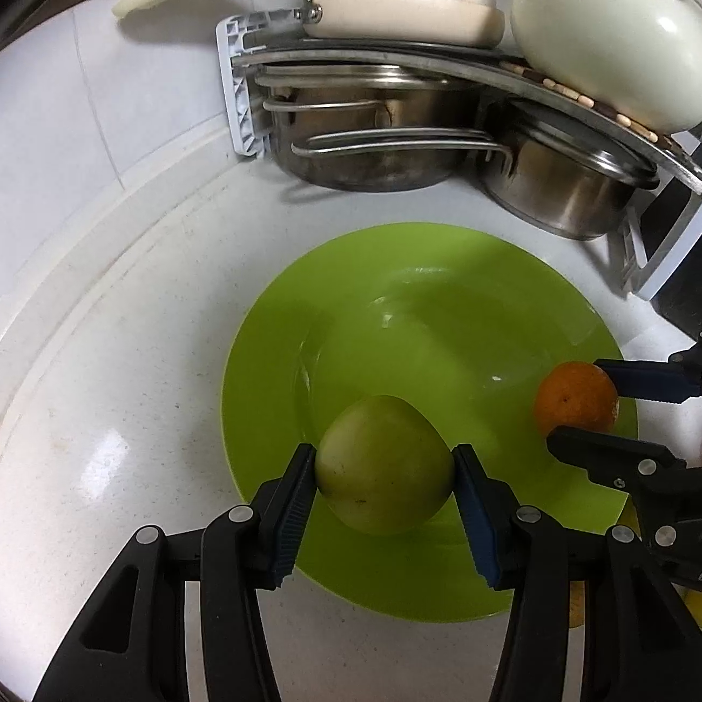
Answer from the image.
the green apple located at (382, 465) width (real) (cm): 4.3
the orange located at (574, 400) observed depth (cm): 12.7
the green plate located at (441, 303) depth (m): 0.194
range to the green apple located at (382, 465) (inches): 3.8
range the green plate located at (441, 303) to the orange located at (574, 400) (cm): 9.7
